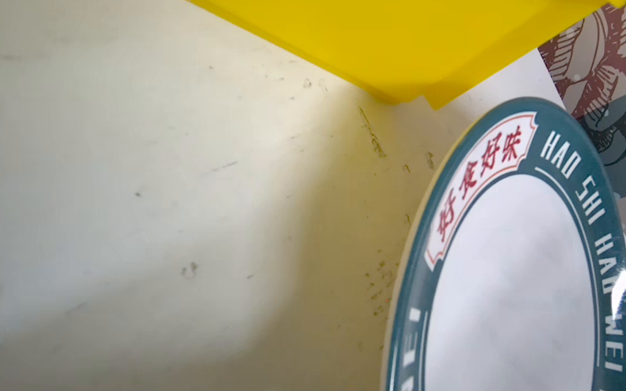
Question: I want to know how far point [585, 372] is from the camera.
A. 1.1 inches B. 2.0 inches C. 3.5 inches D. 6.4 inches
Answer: D.

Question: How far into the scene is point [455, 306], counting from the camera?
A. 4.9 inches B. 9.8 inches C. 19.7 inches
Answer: A.

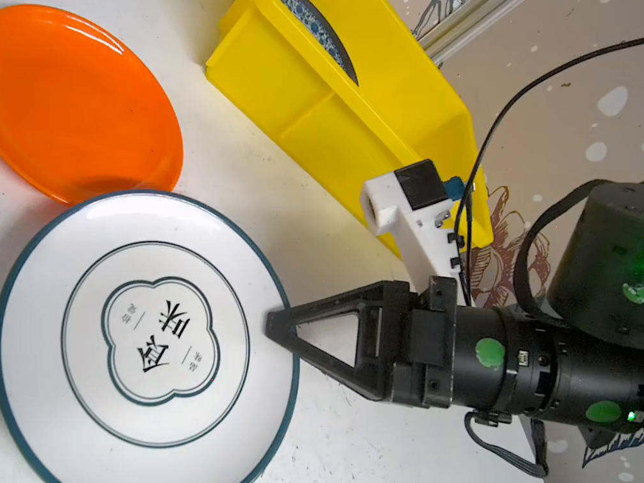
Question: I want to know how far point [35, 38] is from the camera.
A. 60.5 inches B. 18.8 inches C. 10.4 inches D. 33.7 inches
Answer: C.

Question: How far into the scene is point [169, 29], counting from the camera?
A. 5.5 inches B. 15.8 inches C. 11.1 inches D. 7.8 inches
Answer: B.

